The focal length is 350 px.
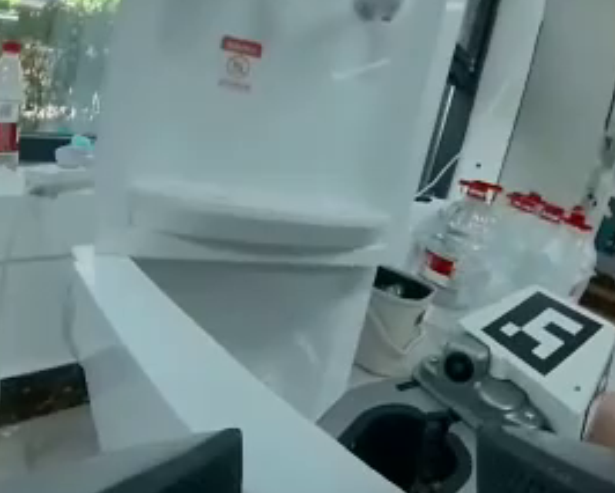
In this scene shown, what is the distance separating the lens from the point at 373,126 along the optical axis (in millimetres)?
348

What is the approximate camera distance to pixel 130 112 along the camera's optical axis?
0.829ft

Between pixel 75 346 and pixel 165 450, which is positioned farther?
pixel 75 346

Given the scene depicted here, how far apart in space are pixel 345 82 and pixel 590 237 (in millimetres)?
1363

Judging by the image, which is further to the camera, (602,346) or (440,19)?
(440,19)

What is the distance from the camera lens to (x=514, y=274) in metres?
0.949

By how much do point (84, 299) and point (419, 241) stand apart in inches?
43.76

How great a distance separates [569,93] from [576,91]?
0.035m

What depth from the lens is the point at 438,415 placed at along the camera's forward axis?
0.563ft

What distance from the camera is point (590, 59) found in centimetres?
120.1

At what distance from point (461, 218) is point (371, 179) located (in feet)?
2.789

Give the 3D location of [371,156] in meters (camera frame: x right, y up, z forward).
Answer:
(0.065, 0.095, 0.356)

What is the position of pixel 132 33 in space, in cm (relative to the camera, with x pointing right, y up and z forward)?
(-13.2, 15.6, 23.1)

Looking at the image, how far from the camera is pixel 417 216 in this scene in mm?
1226

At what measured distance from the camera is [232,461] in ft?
0.260

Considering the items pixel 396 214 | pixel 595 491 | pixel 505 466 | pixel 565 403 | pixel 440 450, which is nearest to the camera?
pixel 595 491

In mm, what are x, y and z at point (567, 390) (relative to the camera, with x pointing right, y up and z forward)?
(123, -69, 131)

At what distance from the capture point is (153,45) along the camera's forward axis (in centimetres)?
24.4

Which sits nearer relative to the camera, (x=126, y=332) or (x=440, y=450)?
(x=440, y=450)

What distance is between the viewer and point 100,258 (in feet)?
0.897

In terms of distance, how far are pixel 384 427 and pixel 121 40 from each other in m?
0.315

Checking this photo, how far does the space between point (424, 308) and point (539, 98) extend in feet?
4.392

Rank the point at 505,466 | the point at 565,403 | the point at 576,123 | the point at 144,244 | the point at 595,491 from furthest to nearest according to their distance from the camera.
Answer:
the point at 576,123, the point at 144,244, the point at 565,403, the point at 505,466, the point at 595,491
